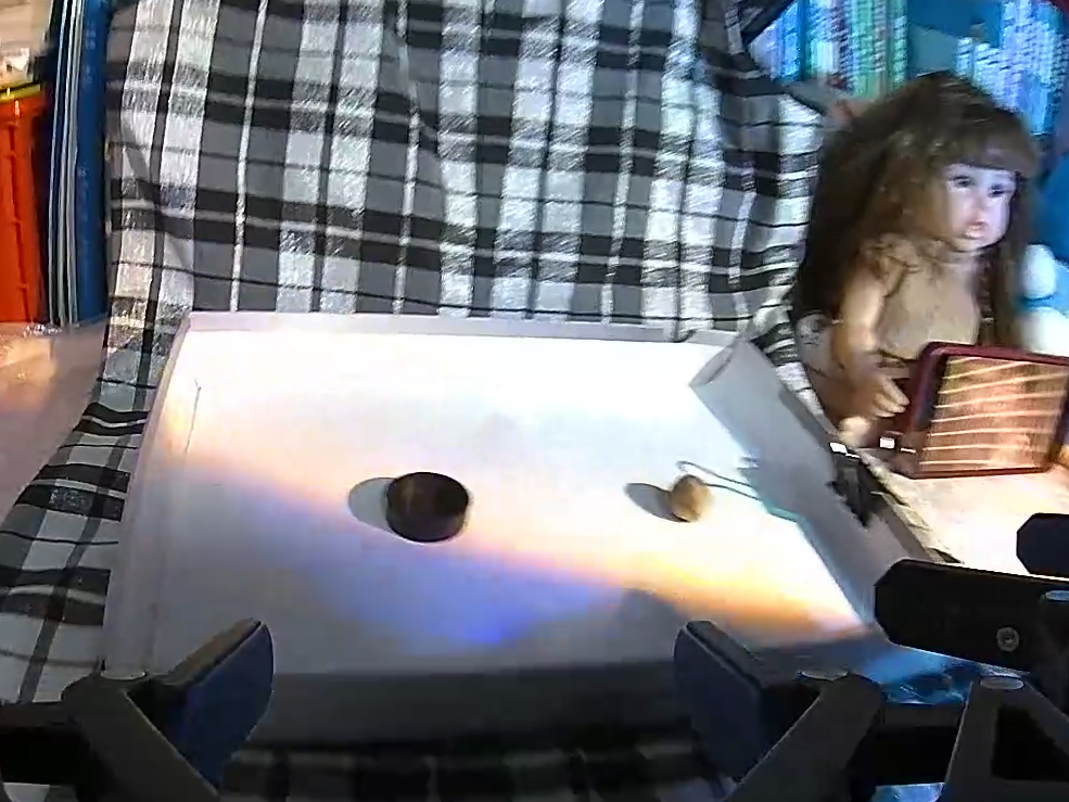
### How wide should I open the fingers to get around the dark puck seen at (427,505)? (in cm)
Something like 3.2 cm.

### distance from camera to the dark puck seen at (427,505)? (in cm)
Roughly 31.5 cm.

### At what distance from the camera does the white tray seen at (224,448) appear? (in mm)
Roughly 336 mm from the viewpoint.

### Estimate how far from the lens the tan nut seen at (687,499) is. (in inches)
I'd say 13.3 in.

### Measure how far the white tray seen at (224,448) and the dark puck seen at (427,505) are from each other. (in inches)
roughly 3.7 in

